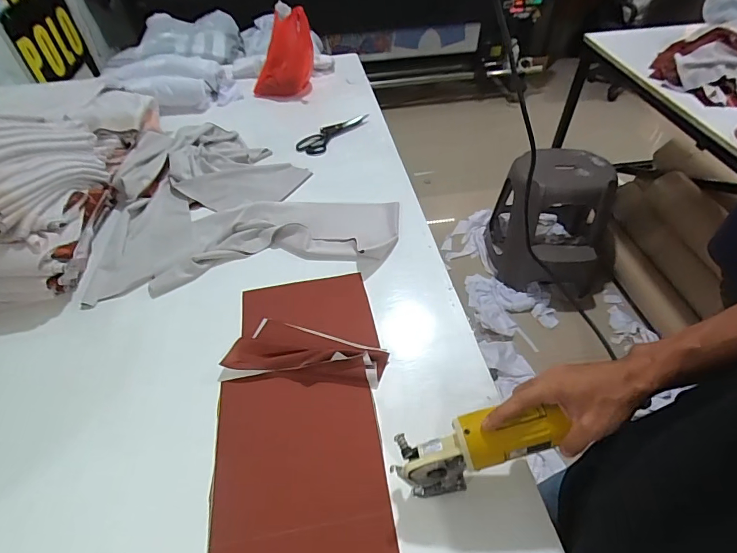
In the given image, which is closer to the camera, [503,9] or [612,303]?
[612,303]

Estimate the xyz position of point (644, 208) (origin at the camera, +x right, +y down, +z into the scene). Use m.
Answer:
(1.112, -0.275, 1.647)

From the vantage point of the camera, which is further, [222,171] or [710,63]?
[710,63]

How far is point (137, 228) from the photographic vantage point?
848 mm

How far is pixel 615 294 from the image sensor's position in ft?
5.87

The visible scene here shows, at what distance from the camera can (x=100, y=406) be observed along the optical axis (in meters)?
0.61

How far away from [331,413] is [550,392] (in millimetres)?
294

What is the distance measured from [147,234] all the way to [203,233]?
0.11 m

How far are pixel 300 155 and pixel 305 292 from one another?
1.454ft

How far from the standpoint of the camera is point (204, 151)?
40.01 inches

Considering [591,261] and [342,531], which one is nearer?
[342,531]

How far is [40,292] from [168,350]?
24.6 centimetres

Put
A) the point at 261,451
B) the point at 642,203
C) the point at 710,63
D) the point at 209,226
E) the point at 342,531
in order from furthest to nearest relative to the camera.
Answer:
the point at 642,203
the point at 710,63
the point at 209,226
the point at 261,451
the point at 342,531

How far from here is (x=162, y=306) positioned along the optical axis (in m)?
0.73

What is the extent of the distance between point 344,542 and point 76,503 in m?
0.35

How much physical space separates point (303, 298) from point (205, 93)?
2.737 ft

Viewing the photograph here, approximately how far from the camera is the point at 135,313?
71.8cm

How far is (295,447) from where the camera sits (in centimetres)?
56.2

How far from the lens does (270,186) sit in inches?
38.37

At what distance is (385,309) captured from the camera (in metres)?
0.71

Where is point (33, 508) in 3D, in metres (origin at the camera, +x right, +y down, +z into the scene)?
(-0.426, 0.296, 0.536)

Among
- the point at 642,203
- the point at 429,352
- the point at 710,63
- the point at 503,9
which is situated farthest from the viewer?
the point at 503,9

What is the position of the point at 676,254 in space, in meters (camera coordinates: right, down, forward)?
(1.261, -0.091, 1.668)
